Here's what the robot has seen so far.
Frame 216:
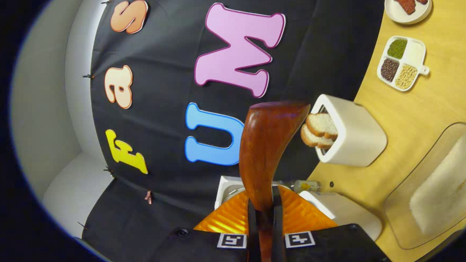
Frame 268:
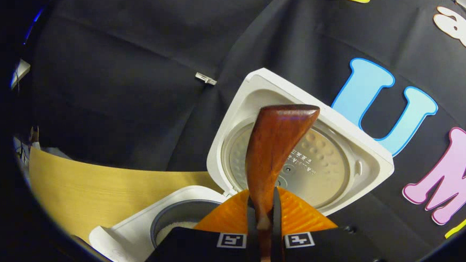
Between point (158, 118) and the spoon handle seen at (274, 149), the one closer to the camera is the spoon handle seen at (274, 149).
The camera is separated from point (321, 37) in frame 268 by 44 cm.
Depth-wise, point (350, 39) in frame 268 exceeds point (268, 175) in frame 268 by 29 cm.
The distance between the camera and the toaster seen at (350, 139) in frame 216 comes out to 31 cm.
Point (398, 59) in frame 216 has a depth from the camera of 24 cm.
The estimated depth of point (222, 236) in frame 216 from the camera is 7 cm.
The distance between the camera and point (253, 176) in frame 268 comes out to 10 cm.
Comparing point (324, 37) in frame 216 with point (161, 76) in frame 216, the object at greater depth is point (161, 76) in frame 216.
